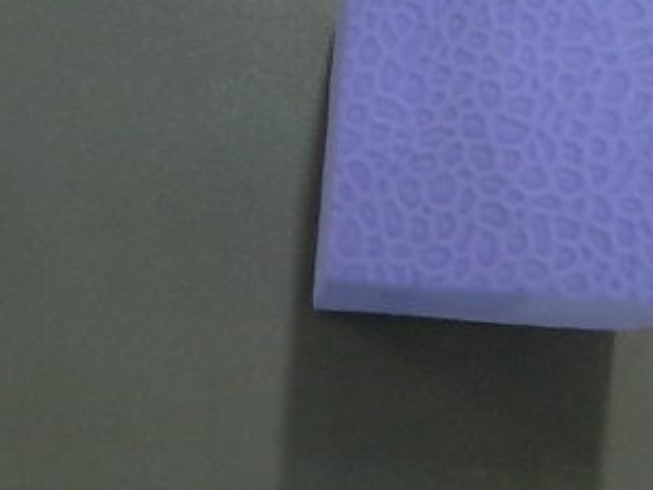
For this photo, is point [630, 405] or point [542, 29] closer to the camera?
point [542, 29]
How far back from the lens is point [153, 284]? In cm, please.
19
At what distance from the camera does point [284, 151] appear? In cm, please.
20
Which is farther from the spot the photo was taken from, point [550, 102] or point [211, 35]?
point [211, 35]
Q: distance between point [542, 29] and point [550, 102]? In cm, please.
1
distance camera point [353, 293]
In cm, please.
15
What distance separates point [211, 35] from point [353, 293]? In cm, please.
7
